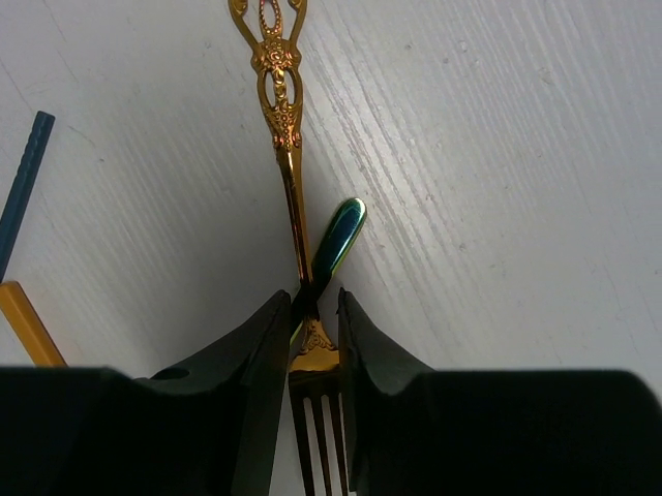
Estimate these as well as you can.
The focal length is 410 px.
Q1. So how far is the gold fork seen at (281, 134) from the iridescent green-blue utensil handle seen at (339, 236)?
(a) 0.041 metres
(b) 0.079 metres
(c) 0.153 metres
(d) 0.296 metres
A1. (a)

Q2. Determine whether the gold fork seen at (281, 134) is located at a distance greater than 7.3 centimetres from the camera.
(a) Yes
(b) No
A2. (a)

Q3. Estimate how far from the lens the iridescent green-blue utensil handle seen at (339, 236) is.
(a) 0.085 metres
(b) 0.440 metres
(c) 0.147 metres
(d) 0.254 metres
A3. (c)

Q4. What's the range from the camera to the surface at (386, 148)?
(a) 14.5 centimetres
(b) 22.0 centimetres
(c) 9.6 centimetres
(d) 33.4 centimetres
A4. (a)

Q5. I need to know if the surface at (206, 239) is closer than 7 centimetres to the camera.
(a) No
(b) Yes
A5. (a)

